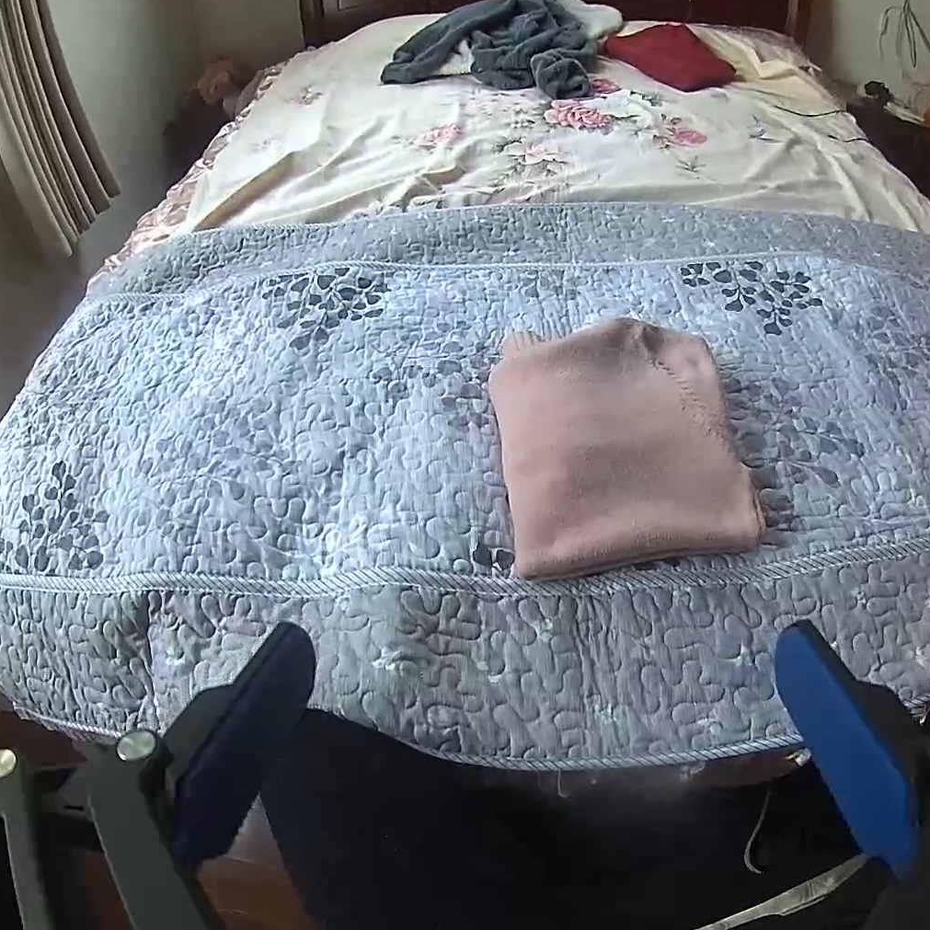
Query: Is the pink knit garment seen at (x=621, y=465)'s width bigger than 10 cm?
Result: Yep.
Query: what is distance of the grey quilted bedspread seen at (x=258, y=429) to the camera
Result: 56.5 cm.
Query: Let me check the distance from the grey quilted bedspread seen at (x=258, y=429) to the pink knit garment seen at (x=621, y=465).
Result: 39.1 cm.
